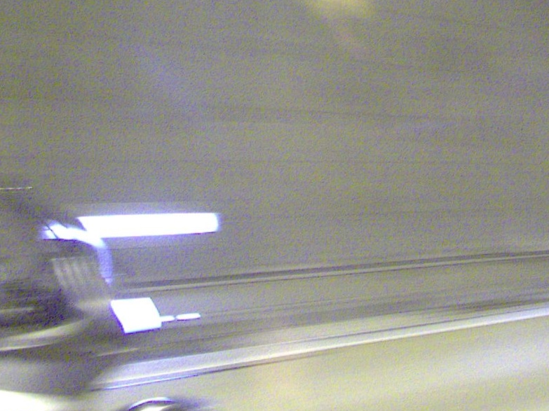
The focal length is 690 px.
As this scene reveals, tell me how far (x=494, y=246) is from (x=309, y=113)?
3108 mm

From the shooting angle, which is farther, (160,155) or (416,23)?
(416,23)

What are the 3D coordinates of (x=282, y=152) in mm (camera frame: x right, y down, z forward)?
(87, -519, 7060)

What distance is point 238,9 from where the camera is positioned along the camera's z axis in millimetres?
6639

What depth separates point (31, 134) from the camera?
237 inches

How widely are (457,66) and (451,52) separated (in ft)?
0.60

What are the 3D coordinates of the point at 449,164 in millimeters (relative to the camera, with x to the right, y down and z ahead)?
(2081, -473, 8062)

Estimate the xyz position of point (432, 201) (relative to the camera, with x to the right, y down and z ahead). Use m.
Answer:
(1.86, -0.04, 8.03)

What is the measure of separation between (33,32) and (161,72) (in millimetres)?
1113

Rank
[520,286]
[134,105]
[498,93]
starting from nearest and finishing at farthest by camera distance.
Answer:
1. [134,105]
2. [520,286]
3. [498,93]

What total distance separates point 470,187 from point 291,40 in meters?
2.94

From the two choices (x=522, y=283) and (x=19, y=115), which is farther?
(x=522, y=283)

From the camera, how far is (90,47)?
20.1 feet

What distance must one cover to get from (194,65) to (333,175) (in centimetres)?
187

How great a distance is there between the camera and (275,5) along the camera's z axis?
6817mm

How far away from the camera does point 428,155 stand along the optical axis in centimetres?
793

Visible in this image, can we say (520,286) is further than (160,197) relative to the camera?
Yes

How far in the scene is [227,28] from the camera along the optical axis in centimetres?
664

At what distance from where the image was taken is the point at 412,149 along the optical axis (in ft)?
25.7

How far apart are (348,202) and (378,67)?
148 centimetres

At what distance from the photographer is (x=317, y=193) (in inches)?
287

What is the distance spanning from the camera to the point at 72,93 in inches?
239

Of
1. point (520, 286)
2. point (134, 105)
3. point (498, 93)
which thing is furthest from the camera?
point (498, 93)
